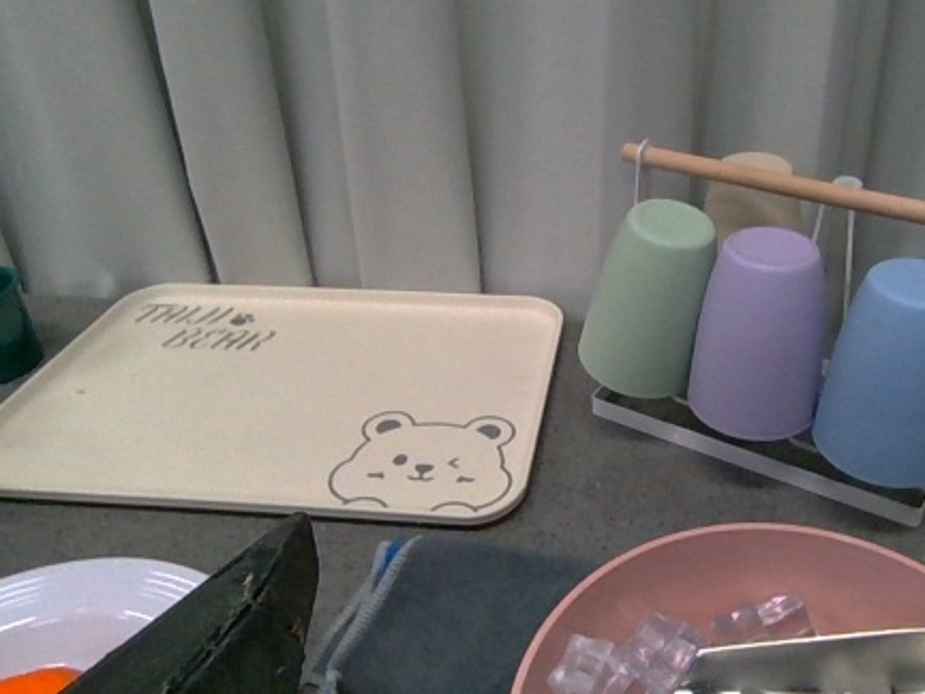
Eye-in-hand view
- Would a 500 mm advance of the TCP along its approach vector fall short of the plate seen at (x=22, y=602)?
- no
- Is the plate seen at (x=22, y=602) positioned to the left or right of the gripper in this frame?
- left
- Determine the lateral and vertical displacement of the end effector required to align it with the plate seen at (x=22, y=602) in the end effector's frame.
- 289 mm left, 255 mm down
